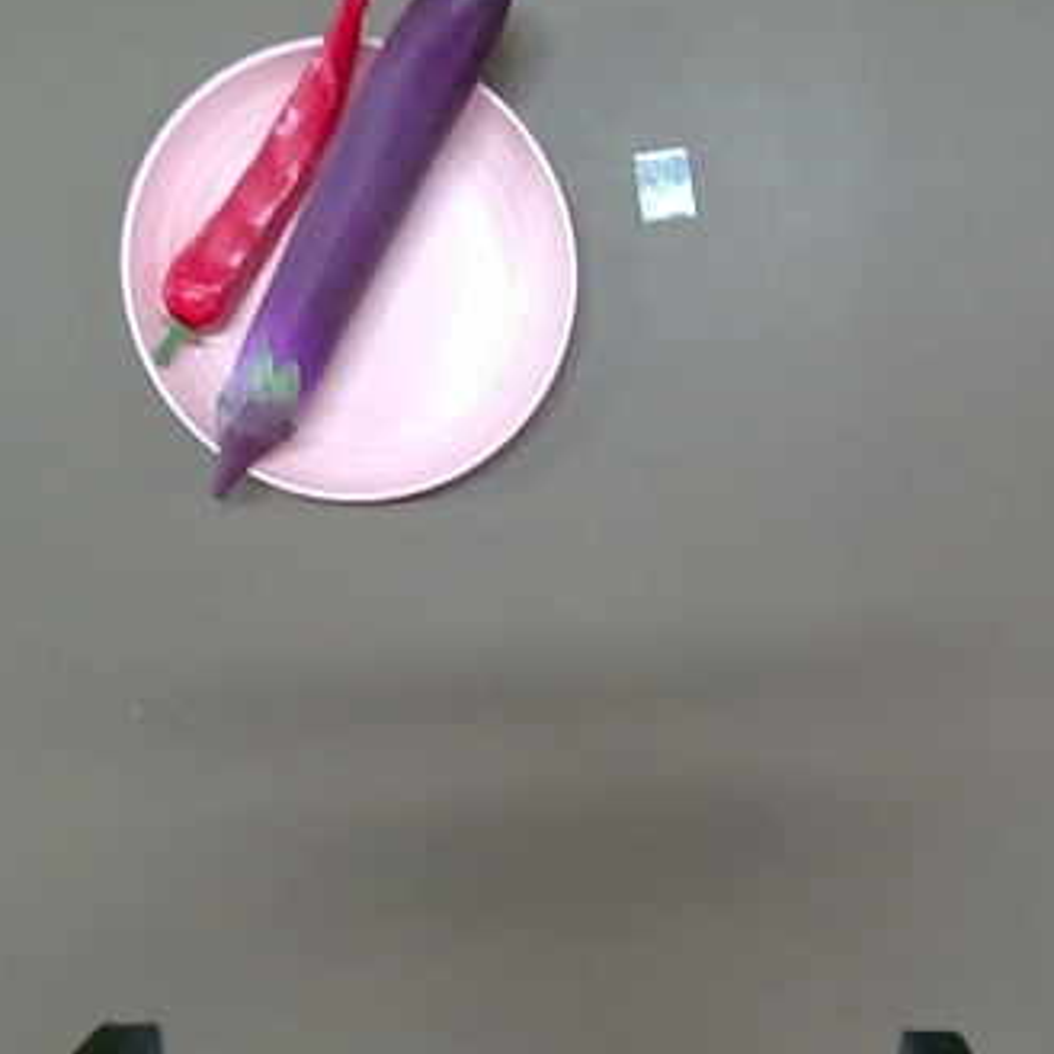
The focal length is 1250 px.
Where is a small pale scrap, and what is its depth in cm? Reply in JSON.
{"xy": [664, 193], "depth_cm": 56.4}
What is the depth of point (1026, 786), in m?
0.608
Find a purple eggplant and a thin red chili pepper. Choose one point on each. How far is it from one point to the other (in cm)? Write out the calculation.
Purple eggplant: at (418, 88), depth ≈ 50.3 cm
Thin red chili pepper: at (232, 248), depth ≈ 53.7 cm
Offset in the image plane ≈ 10.3 cm
Depth offset = 53.7 − 50.3 = 3.4 cm
Straight-line distance = √(offset in the image plane² + depth offset²) = √(10.3² + 3.4²) = 10.8 cm
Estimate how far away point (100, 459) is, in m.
0.578
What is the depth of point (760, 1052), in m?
0.628
